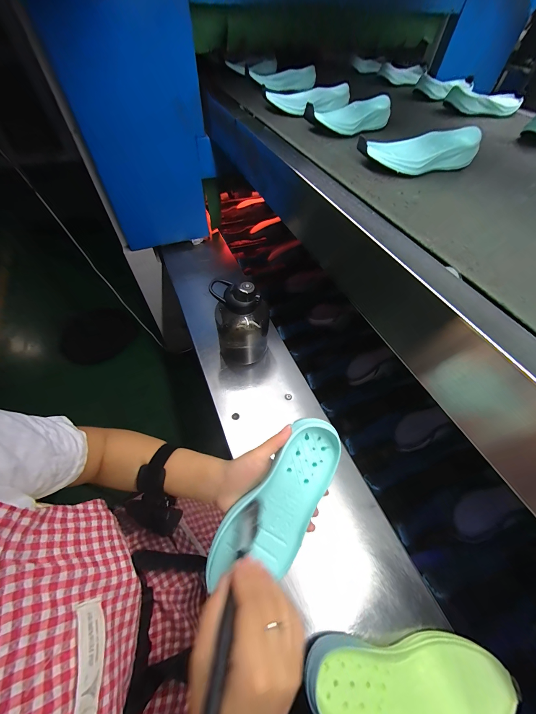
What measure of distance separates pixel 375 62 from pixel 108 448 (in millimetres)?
1427

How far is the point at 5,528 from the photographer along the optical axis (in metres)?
0.175

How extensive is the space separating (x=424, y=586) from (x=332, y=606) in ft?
0.535

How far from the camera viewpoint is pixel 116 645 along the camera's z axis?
0.703 feet

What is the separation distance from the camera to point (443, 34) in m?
0.816

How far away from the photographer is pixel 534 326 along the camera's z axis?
23.6 centimetres

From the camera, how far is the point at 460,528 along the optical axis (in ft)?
1.704

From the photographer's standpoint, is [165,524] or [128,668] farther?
[165,524]

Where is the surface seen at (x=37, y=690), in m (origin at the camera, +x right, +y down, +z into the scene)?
(-0.140, 0.203, 0.157)

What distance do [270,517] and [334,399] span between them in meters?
0.443

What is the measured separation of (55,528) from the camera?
212 mm

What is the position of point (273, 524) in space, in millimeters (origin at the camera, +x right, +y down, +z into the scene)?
(6, 196, 303)

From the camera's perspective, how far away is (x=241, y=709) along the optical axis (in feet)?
0.532

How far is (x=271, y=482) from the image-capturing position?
30.9 cm

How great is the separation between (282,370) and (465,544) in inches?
20.45

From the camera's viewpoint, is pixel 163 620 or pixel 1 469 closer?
pixel 1 469

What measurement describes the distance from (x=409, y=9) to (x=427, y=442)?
4.136ft

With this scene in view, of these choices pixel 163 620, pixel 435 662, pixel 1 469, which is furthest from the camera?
pixel 435 662

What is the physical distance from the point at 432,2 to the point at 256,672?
1467mm

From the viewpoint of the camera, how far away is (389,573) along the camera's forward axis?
0.460m

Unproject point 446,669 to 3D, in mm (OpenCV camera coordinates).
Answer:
(257, 452, 373)

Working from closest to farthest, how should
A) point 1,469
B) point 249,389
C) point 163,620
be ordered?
point 1,469 < point 163,620 < point 249,389

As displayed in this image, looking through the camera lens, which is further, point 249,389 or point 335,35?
point 335,35
